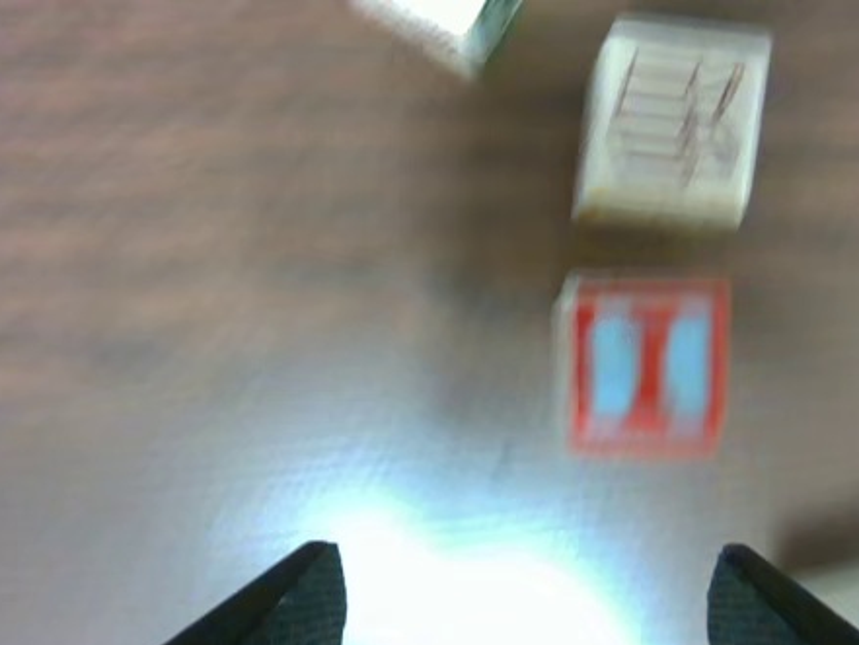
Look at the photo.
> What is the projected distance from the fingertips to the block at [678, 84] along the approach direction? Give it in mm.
52 mm.
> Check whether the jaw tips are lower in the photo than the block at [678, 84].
Yes.
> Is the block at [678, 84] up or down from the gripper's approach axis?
Up.
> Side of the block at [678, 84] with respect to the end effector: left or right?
Right.
